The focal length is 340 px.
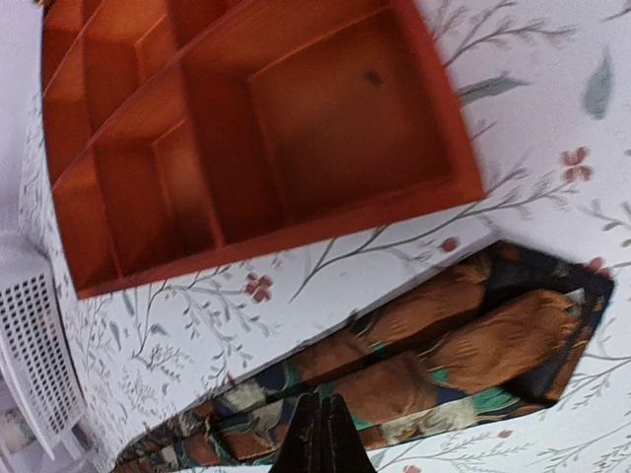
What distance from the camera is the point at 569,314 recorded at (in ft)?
0.350

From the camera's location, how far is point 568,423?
113 mm

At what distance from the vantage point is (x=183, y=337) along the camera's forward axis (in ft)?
0.737

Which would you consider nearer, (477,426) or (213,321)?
(477,426)

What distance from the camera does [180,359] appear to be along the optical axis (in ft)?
0.764

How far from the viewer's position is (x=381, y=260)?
0.478ft

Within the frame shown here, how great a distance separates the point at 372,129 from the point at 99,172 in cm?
14.8

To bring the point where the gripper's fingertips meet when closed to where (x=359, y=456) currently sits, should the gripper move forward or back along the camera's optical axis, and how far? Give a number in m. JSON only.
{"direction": "back", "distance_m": 0.033}

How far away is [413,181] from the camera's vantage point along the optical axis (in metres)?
0.131

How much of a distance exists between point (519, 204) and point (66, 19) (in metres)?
0.364

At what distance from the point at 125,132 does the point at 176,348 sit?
0.160 m

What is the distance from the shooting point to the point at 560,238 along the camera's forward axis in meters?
0.109

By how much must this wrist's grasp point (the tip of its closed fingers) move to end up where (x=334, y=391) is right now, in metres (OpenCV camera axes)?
(0.008, 0.028, 0.065)

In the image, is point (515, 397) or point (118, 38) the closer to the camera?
point (515, 397)

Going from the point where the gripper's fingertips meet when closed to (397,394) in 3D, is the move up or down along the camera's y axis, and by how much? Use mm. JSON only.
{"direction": "down", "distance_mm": 21}

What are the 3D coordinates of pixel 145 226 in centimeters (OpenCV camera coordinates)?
(-10.2, -0.5, 18.3)

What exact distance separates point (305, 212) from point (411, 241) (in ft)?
0.165

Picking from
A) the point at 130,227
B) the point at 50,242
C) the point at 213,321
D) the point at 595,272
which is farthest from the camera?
the point at 50,242

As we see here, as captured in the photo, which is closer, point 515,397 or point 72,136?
point 515,397

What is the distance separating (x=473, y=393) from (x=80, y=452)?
74.0 cm

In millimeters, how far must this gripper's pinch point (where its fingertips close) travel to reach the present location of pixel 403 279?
69

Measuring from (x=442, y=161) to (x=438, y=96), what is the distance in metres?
0.049

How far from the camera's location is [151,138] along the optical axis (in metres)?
0.189

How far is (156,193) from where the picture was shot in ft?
0.635

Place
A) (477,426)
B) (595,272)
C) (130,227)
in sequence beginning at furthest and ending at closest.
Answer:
(130,227) → (477,426) → (595,272)

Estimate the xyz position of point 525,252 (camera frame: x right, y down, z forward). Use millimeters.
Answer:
(82, 7, 116)

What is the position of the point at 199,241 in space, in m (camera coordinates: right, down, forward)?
(-0.070, 0.005, 0.192)
